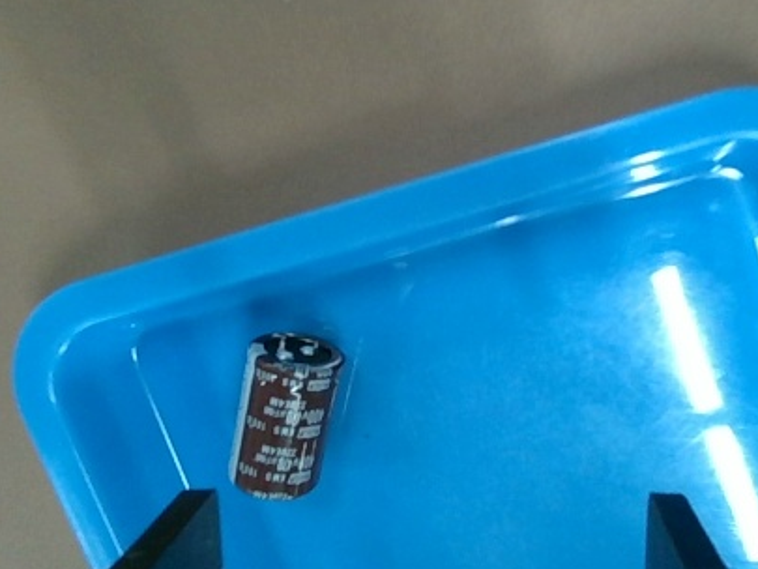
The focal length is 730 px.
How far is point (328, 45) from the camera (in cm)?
22.5
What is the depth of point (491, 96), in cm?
22.5
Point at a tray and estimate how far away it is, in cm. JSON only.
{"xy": [435, 203], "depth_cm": 20.1}
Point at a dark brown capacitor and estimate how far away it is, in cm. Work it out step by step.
Position in the image: (289, 410)
Opposite edges: (272, 498), (299, 334)
Size in the image = sqrt((299 - 272)^2 + (498 - 334)^2) = 166 px
Actual size: about 5.2 cm
Depth = focal length * actual size / size in the image = 730 * 5.2 / 166 = 22.9 cm
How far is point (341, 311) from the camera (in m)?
0.241
